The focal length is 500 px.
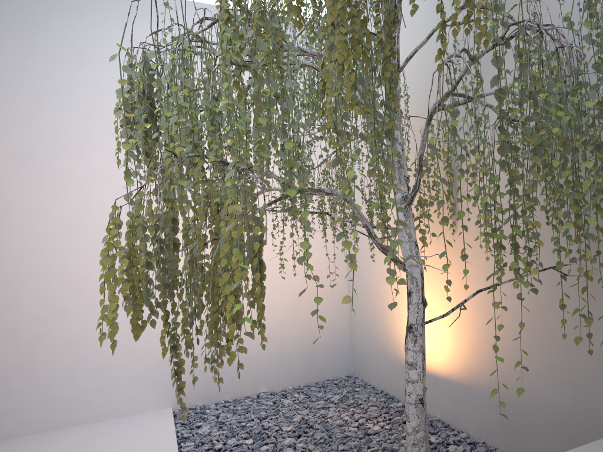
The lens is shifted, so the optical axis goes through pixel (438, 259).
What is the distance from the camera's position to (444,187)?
299cm

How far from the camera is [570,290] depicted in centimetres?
214

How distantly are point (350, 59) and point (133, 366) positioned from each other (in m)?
3.47

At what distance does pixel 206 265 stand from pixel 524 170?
1437 mm

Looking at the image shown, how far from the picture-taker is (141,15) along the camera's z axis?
149 inches

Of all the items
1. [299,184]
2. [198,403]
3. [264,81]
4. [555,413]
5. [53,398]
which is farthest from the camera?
[198,403]

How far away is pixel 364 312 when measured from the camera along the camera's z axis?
4.24 m

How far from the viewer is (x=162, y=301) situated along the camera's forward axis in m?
1.48

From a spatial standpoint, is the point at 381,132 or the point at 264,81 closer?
the point at 264,81

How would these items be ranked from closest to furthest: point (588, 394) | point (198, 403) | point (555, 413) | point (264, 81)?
point (264, 81)
point (588, 394)
point (555, 413)
point (198, 403)

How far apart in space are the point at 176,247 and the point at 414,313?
3.72 feet

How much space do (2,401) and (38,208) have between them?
52.4 inches

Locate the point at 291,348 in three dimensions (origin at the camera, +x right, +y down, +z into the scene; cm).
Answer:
(-128, 77, 431)

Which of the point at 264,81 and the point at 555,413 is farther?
the point at 555,413

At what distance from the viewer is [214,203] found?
179 cm

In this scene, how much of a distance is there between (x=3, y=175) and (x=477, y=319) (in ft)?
11.1

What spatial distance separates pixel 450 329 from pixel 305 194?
5.30ft

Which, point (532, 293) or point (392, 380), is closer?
point (532, 293)

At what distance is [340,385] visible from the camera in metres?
4.25

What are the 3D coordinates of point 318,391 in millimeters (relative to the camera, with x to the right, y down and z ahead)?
(-994, 1094, 4096)

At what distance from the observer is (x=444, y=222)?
4.38ft

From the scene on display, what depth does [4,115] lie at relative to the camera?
3.37 meters

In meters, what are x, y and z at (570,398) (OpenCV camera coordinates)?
(0.58, 0.61, 2.17)
